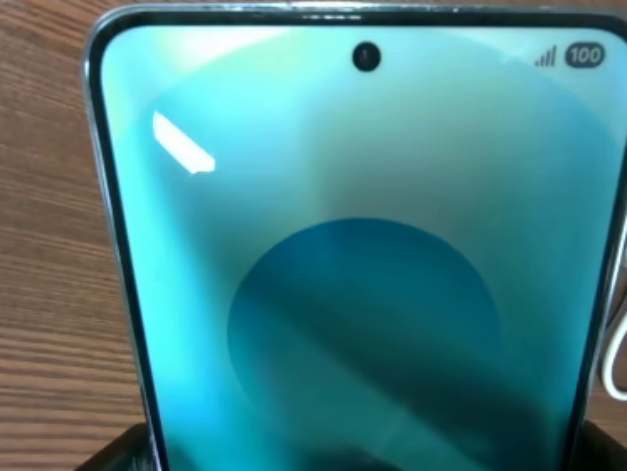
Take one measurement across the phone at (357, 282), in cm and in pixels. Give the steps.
Actual span ≈ 7.4 cm
Edge pixels: (122, 284), (612, 281)
Span in pixels = √((612 - 122)² + (284 - 281)²) = 490 px
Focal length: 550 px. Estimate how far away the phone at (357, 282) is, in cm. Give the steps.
Depth = focal length · actual span / span in pixels = 550 · 7.4 / 490 = 8.3 cm
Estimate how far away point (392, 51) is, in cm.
7.2
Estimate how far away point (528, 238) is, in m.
0.079
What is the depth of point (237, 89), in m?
0.074
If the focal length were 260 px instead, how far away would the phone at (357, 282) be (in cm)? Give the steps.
Depth = focal length · actual span / span in pixels = 260 · 7.4 / 490 = 3.9 cm
